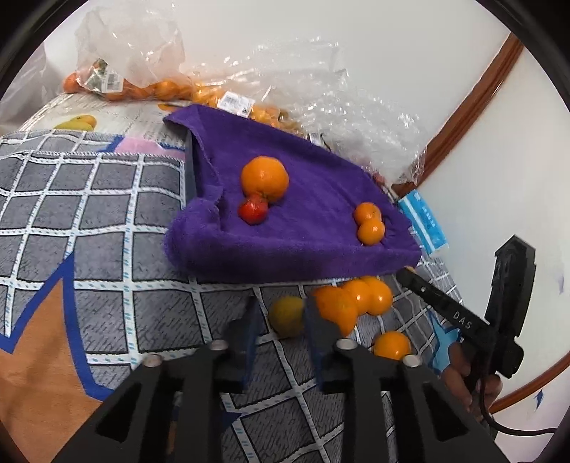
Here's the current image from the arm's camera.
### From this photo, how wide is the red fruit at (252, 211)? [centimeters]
The red fruit at (252, 211): about 2.2 centimeters.

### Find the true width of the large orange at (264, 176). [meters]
The large orange at (264, 176): about 0.042 meters.

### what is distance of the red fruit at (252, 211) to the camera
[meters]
Its depth is about 0.169 meters.

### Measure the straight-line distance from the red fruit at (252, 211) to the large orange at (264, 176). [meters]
Around 0.033 meters, point to point.

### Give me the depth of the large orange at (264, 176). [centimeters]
I'd say 17.6 centimeters.

